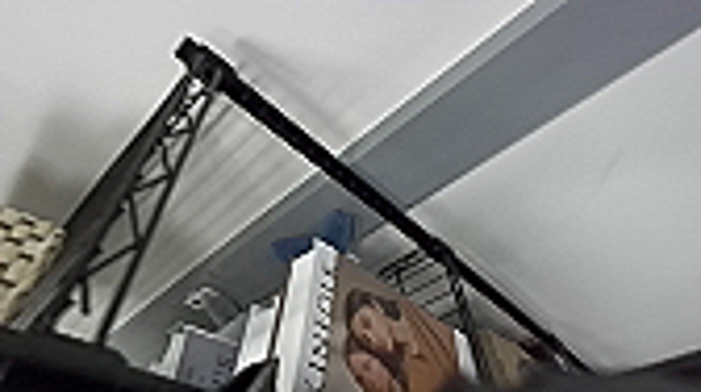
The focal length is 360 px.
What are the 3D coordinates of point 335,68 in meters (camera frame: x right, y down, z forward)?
(-0.005, -0.151, 0.421)

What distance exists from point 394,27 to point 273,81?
150mm

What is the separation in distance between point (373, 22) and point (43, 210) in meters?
0.574

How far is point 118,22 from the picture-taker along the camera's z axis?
381 mm

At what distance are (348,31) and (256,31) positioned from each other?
0.325ft

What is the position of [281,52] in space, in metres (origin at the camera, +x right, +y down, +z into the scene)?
(-0.066, -0.165, 0.407)

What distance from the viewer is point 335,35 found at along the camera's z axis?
0.395 meters

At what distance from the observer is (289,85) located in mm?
434

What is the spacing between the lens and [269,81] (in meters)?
0.431

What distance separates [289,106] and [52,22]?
26.1 cm

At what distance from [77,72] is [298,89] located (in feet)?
0.841

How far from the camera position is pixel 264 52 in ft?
1.335

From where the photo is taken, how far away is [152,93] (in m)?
0.437

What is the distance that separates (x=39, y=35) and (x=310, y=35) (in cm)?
29.2

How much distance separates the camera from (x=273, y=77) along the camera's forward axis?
1.404ft

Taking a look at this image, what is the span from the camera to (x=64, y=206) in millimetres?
566

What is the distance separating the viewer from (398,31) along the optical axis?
0.394 m

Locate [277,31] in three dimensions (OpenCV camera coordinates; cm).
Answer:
(-6.8, -18.1, 39.2)
